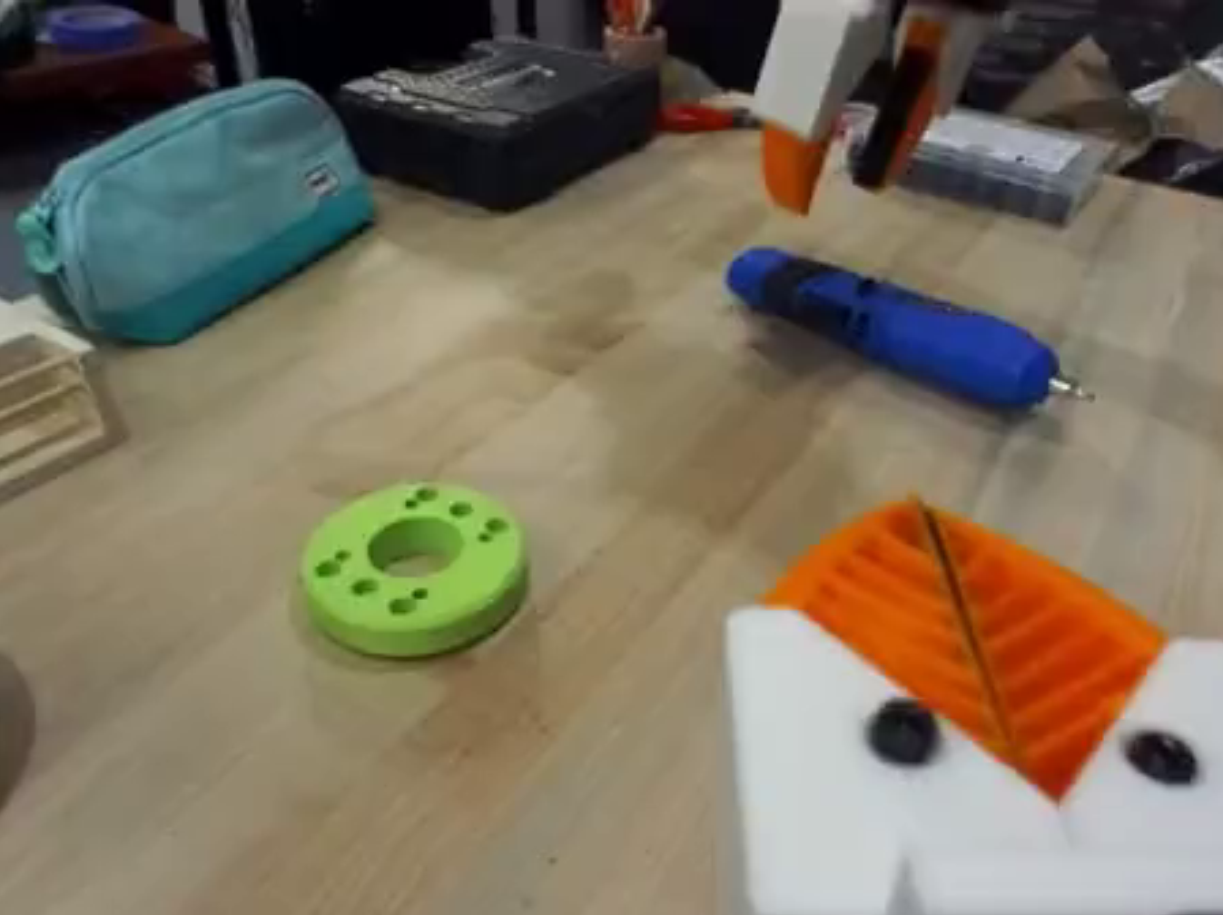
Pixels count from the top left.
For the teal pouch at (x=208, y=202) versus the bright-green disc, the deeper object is the teal pouch.
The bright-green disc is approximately 87 millimetres in width.
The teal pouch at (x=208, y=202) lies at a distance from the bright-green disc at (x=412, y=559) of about 291 millimetres.
